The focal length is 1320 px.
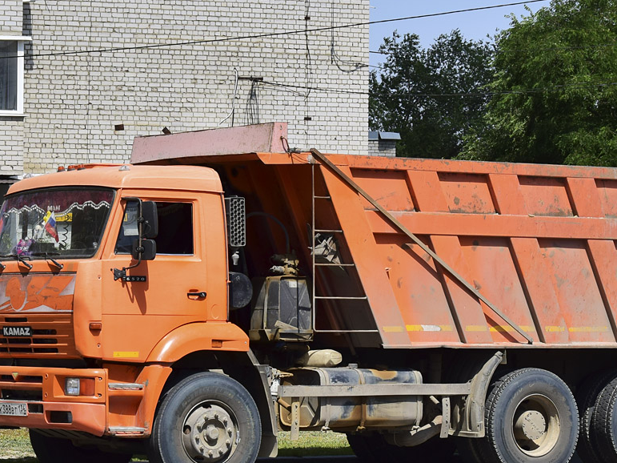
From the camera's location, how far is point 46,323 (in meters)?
10.6

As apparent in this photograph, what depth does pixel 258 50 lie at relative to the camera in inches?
1234

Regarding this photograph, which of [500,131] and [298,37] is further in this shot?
[500,131]

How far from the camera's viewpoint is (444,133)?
247 feet

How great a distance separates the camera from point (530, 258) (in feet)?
41.0

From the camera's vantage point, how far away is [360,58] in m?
32.0

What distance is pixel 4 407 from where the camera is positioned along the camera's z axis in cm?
1086

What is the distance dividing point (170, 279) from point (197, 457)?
1.46 meters

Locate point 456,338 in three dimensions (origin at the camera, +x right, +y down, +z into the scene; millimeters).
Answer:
(1351, 975, 12048)

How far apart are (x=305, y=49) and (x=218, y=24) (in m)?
2.22

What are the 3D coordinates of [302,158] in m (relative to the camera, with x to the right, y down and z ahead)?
(-0.06, -0.63, 11.41)

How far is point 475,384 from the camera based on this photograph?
12.1 m

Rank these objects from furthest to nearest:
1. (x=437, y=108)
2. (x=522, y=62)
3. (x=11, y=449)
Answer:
(x=437, y=108), (x=522, y=62), (x=11, y=449)

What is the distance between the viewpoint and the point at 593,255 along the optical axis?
12821 millimetres

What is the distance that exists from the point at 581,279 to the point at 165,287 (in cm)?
430

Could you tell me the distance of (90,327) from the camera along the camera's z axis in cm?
1038

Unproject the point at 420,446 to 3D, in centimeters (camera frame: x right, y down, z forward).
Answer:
(114, 219, 1345)

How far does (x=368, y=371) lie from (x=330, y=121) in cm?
2051

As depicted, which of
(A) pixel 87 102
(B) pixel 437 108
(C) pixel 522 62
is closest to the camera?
(A) pixel 87 102

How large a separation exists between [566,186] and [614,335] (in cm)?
153

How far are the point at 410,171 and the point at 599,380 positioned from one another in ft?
9.99

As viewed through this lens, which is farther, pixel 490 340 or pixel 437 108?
pixel 437 108

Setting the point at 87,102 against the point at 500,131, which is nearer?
the point at 87,102
